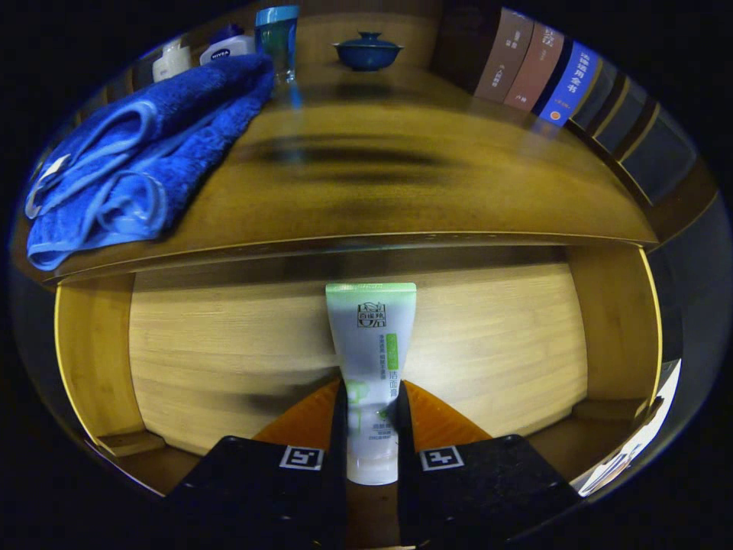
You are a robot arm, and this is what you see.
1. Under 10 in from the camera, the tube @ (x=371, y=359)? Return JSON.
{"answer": true}
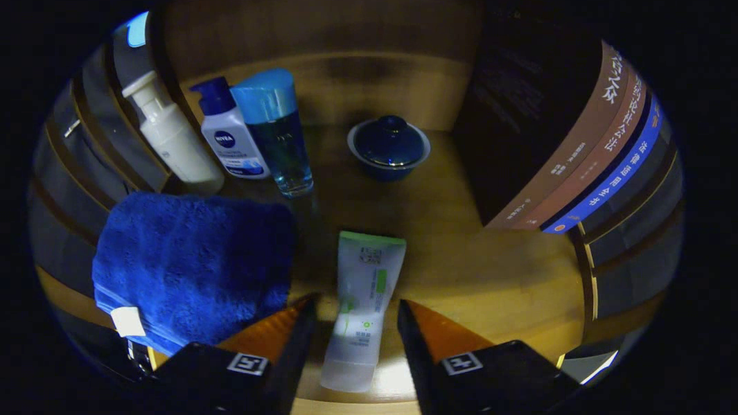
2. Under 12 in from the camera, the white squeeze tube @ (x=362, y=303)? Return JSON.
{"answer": true}
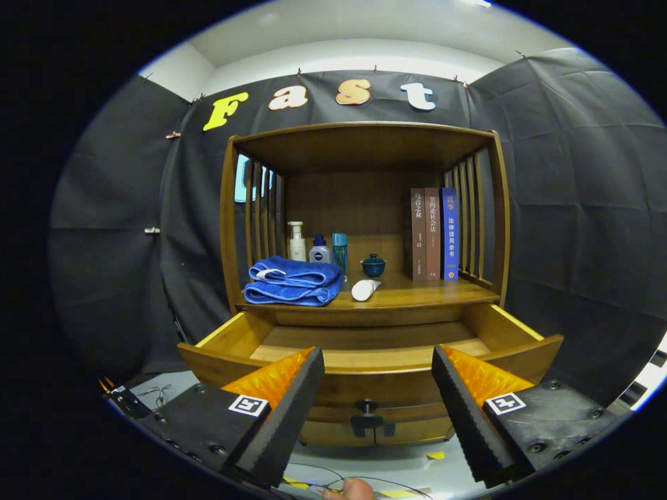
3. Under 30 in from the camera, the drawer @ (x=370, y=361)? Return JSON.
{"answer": true}
